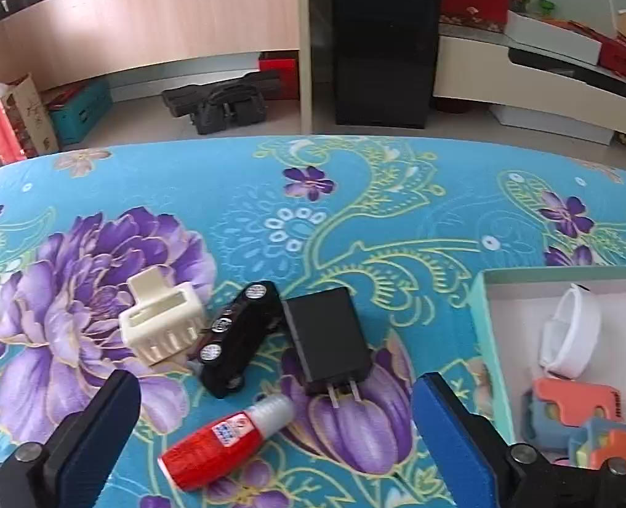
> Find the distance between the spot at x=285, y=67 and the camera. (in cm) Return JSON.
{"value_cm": 124.3}
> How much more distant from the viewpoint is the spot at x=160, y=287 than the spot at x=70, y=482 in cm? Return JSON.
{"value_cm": 16.6}
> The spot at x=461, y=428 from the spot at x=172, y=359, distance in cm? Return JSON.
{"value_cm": 18.0}
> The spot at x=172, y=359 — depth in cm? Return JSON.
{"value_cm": 21.2}
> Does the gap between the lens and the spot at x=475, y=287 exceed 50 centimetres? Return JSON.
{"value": false}
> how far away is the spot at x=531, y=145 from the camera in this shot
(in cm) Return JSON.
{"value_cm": 123.2}
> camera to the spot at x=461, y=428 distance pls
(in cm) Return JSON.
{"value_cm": 8.1}
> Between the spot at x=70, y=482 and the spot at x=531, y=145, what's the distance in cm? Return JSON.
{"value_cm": 154.6}
